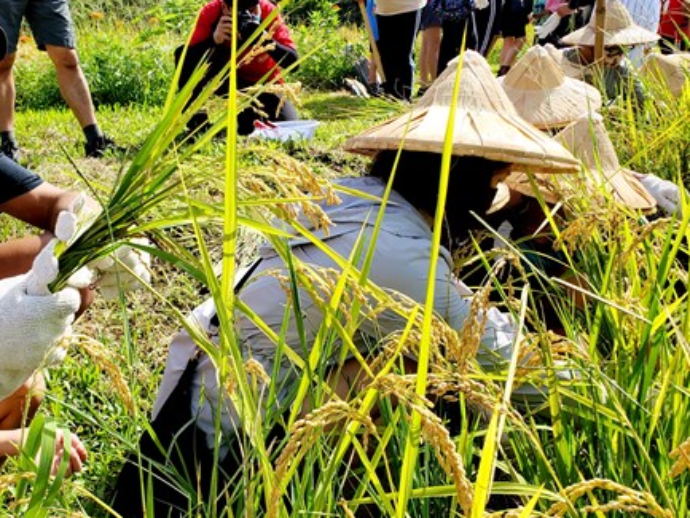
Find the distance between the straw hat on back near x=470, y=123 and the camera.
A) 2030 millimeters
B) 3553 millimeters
A
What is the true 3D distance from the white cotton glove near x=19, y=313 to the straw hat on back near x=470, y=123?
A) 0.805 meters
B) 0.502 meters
A
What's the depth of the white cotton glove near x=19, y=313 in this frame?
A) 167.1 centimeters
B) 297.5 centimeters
A
